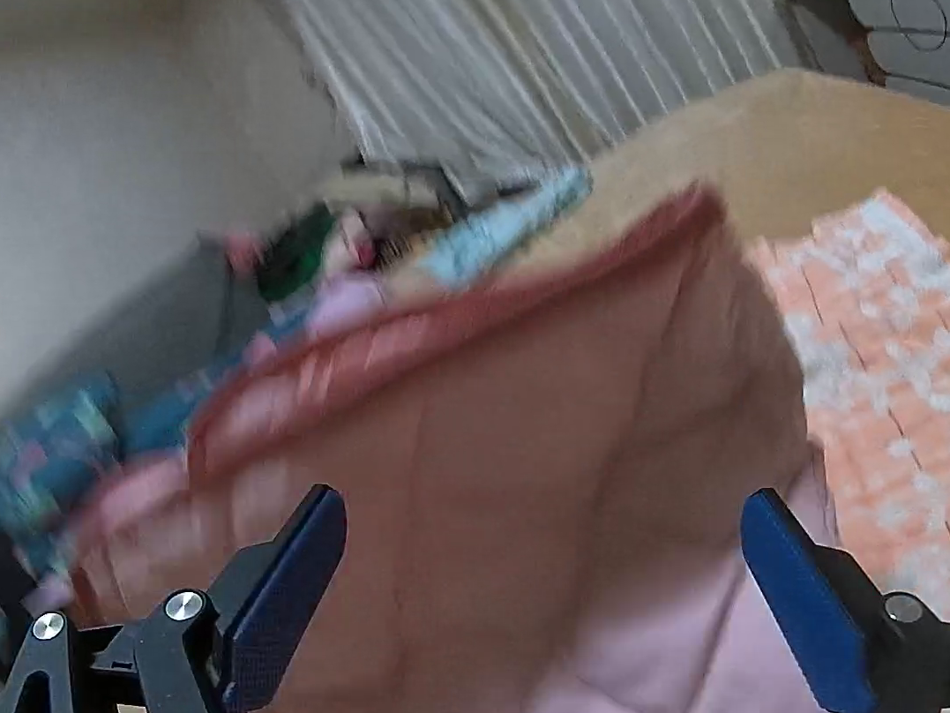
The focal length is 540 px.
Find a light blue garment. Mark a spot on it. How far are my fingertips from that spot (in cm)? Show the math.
Where the fingertips would meet: pixel (549, 498), depth ≈ 12.9 cm
Light blue garment: pixel (486, 237), depth ≈ 123.9 cm
Ahead = object depth - fingertip depth = 123.9 - 12.9 = 111.0 cm
Right of the fingertips ≈ -13.6 cm
Down from the fingertips ≈ -29.4 cm
Straight-line distance = √(ahead² + right² + down²) = √(111.0² + (-13.6)² + (-29.4)²) = 115.6 cm
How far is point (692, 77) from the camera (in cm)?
234.5
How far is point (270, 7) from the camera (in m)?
2.333
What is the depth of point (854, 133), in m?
0.718
